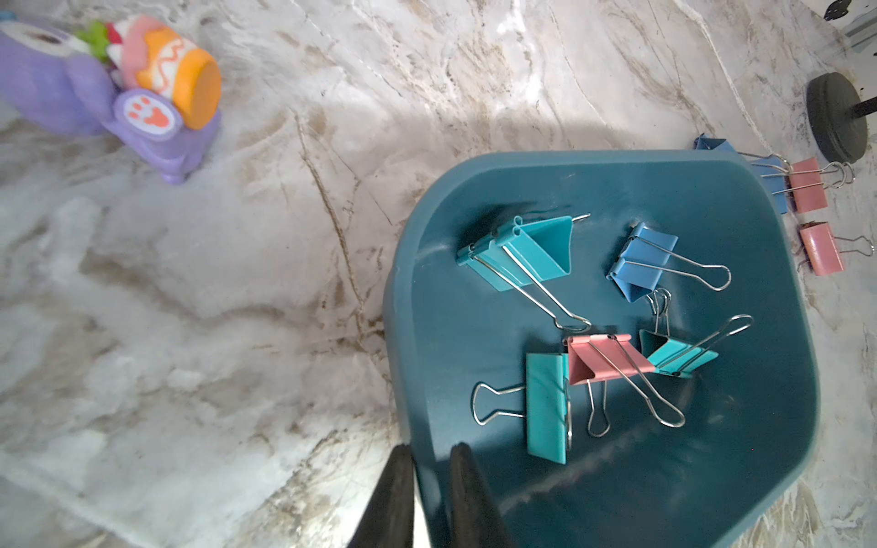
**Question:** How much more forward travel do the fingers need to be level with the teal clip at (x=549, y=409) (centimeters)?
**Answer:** Approx. 5.2 centimeters.

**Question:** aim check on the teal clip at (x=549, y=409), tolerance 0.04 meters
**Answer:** No.

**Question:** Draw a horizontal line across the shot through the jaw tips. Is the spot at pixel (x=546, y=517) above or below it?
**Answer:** The spot at pixel (x=546, y=517) appears below the jaw tips in the shot.

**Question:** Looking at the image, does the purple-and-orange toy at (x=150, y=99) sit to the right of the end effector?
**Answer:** No.

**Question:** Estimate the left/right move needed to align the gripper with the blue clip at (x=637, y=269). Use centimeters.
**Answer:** Estimate: 13.1 centimeters right.

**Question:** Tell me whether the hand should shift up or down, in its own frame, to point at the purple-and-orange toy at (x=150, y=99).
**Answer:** Go up.

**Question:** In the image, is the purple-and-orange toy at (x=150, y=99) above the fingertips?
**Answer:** Yes.

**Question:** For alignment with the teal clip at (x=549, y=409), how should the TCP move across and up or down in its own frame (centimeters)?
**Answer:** It's 5.9 centimeters right and 3.9 centimeters down.

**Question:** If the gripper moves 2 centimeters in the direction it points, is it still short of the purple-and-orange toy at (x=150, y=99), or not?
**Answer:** Yes.

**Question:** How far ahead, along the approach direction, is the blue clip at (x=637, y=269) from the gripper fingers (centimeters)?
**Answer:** Something like 11.8 centimeters.

